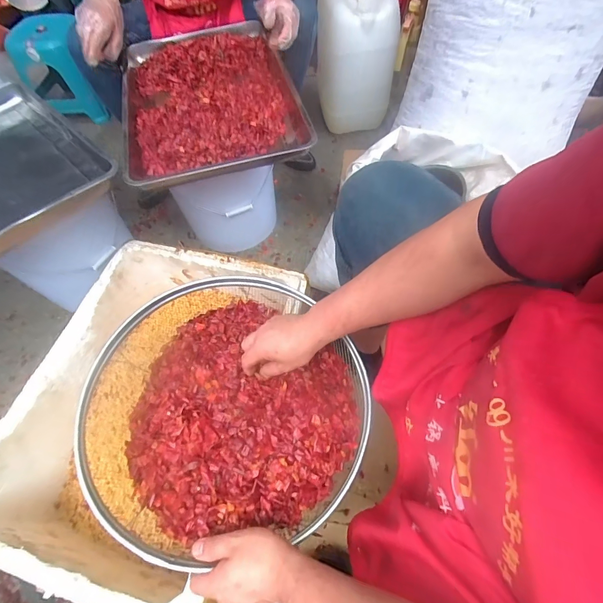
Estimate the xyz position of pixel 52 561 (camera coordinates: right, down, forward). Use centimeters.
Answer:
(-35.6, 37.2, 49.3)

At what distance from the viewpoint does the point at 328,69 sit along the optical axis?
117.8 cm

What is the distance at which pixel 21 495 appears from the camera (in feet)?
2.102

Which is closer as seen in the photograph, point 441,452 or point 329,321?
point 441,452

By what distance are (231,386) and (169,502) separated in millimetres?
165

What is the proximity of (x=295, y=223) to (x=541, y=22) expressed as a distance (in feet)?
2.593

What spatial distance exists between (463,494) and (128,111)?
39.07 inches

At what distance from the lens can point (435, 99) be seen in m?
0.969

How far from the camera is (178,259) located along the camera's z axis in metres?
0.755

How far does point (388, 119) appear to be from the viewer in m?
1.310

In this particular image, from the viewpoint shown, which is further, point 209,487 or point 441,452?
point 209,487

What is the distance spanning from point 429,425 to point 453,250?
19.8 cm

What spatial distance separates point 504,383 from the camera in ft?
0.976

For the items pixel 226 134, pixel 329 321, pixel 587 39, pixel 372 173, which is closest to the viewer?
pixel 329 321

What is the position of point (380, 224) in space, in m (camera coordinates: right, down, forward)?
(0.112, -0.109, 0.488)

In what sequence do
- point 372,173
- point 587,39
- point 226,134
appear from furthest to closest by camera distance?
1. point 587,39
2. point 226,134
3. point 372,173

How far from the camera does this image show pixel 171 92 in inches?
34.60

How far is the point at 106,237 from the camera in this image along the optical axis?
870 mm

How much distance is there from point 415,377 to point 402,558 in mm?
202

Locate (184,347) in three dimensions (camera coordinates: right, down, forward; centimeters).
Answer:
(-19.5, 7.6, 57.4)

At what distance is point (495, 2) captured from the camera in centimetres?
80.9

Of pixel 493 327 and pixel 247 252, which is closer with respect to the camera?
pixel 493 327

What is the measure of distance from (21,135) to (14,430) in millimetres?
699
